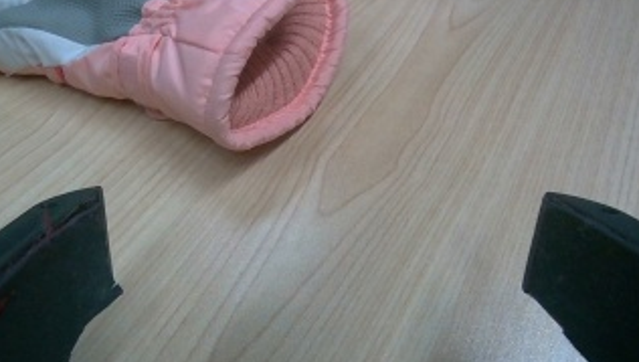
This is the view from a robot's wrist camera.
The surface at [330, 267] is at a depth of 133mm.
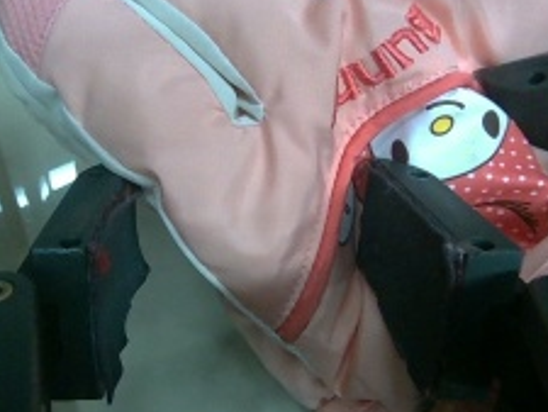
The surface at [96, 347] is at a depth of 72mm.
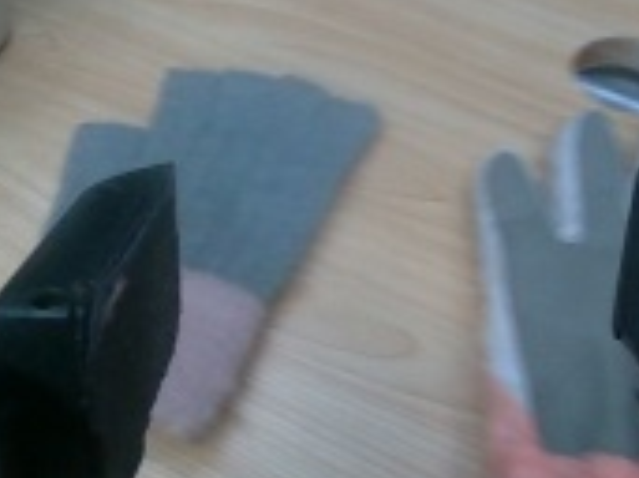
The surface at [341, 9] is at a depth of 378mm.
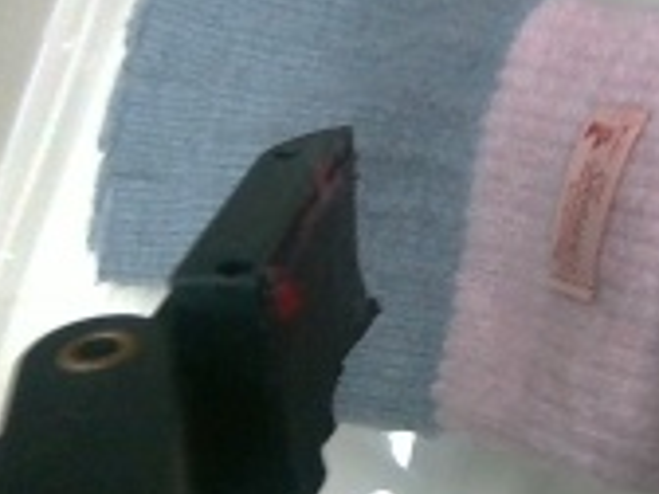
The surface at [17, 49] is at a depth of 249mm.
